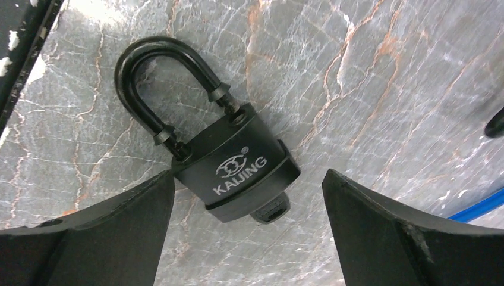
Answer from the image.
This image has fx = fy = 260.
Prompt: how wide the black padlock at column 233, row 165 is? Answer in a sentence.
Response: Edge to edge, the black padlock at column 233, row 165 spans 0.043 metres.

